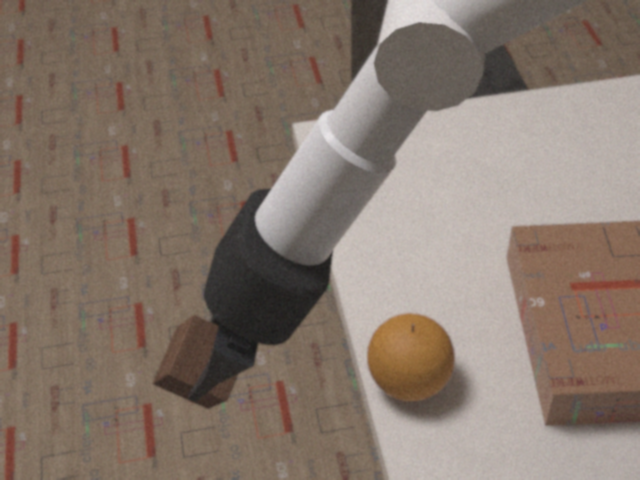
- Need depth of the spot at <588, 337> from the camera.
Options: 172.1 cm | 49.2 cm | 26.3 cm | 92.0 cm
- 92.0 cm
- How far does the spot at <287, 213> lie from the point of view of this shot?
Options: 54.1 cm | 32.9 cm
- 54.1 cm
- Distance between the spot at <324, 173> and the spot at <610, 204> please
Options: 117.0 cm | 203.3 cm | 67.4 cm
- 67.4 cm
